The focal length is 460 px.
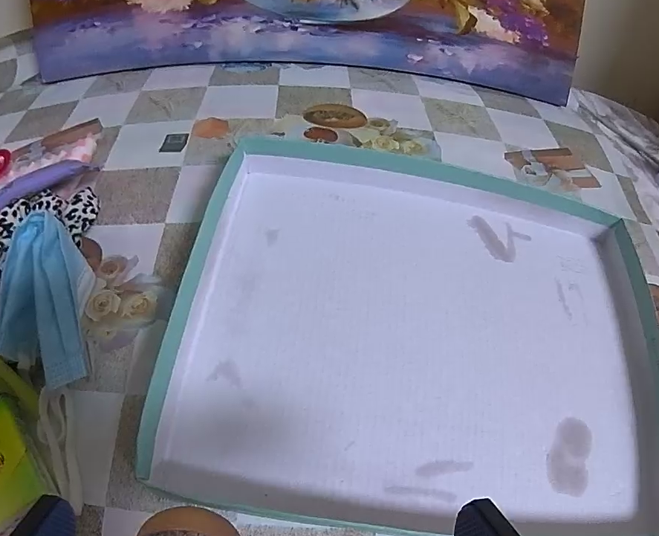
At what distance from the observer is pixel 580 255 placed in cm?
31.3

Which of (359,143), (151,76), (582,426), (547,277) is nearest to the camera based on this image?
(582,426)

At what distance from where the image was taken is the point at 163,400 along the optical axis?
0.192 m

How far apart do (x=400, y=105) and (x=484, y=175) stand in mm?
135

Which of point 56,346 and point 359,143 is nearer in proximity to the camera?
point 56,346

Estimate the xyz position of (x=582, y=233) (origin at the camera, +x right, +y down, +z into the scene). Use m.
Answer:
(0.201, -0.037, 0.324)

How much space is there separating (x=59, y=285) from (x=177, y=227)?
0.341 feet

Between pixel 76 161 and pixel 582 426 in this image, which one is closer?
pixel 582 426

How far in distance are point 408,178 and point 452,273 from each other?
7.7 cm

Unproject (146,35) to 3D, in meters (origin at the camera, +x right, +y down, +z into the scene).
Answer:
(-0.178, -0.257, 0.414)

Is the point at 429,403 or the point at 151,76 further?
the point at 151,76

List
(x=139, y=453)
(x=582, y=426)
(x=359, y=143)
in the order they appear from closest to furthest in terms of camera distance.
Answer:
(x=139, y=453), (x=582, y=426), (x=359, y=143)

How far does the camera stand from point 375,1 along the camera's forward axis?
0.409 m

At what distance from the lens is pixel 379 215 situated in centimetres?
30.8

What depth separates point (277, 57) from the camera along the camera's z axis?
0.441 metres

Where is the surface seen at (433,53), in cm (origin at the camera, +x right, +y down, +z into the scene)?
(11.5, -23.0, 43.9)

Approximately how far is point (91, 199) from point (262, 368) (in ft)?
0.542

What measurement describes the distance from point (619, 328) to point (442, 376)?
152mm

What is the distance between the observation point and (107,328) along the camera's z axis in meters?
0.241

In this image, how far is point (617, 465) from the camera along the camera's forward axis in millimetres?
215

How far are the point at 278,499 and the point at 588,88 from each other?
0.628 m

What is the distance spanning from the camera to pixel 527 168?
37.2 cm

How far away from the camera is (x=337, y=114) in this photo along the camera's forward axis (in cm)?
38.8
